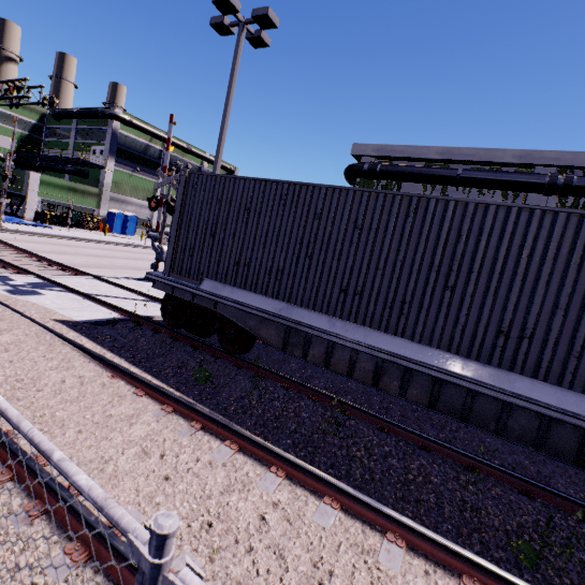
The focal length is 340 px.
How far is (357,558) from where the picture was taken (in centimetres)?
345

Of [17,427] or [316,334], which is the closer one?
[17,427]

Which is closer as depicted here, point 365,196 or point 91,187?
point 365,196

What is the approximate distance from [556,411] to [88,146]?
48.4 m

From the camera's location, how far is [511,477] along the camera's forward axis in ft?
17.6

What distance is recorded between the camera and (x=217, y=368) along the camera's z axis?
733 centimetres

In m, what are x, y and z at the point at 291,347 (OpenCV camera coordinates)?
(-0.03, 1.06, 6.76)

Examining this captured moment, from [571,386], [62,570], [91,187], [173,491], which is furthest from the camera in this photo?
[91,187]

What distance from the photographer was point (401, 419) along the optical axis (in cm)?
687

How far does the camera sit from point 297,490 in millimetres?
4177

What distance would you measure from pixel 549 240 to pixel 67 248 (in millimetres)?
25009

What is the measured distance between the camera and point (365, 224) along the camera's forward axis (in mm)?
6140

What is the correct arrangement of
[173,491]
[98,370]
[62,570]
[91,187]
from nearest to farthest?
[62,570]
[173,491]
[98,370]
[91,187]

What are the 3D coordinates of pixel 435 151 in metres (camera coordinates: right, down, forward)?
(8.69, -8.63, 21.10)

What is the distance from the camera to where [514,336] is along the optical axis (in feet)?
16.8

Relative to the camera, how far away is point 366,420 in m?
6.30

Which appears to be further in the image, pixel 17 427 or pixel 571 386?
pixel 571 386

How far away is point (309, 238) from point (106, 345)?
15.6 feet

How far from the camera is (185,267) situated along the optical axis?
825cm

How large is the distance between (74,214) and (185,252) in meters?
38.3

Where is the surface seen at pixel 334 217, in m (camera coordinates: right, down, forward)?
(0.77, -1.41, 6.40)

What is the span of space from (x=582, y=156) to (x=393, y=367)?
19659 millimetres

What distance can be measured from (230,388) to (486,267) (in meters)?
4.89
